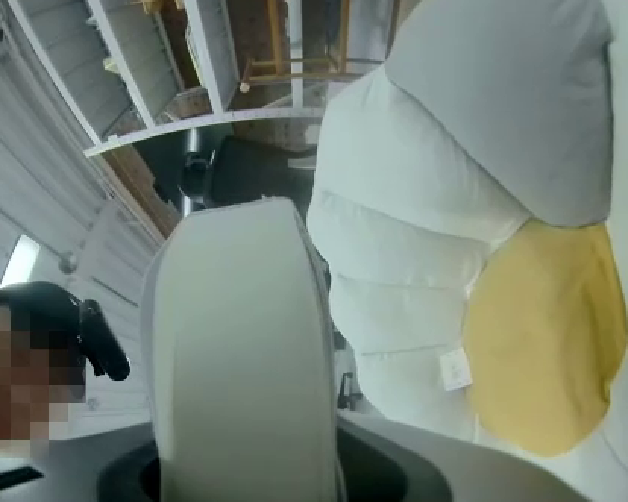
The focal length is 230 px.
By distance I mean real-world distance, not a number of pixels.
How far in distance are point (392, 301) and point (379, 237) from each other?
5.64 inches

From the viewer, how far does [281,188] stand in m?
1.004

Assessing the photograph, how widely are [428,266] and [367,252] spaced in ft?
0.382

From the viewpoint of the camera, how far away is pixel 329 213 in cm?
41.2

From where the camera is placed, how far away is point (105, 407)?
162.7 cm

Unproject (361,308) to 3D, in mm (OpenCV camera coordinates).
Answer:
(104, 120, 478)

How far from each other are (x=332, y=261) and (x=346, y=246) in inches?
2.11

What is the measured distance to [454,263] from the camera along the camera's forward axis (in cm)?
40.1

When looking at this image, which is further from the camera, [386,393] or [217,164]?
[217,164]

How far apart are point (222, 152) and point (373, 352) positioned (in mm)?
1043

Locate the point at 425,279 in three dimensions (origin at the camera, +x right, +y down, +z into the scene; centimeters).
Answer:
(21.8, 5.0, 43.4)

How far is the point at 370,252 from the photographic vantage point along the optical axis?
0.424 m

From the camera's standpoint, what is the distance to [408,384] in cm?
41.9

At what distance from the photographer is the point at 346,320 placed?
49.6 centimetres

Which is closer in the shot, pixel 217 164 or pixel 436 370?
pixel 436 370

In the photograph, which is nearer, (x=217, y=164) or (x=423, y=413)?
(x=423, y=413)

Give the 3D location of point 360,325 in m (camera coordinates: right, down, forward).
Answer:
(0.104, 0.159, 0.485)

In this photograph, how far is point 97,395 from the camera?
1.584m

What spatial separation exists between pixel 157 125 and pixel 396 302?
4.757ft

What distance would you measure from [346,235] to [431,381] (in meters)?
0.335

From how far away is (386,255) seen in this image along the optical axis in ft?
1.372
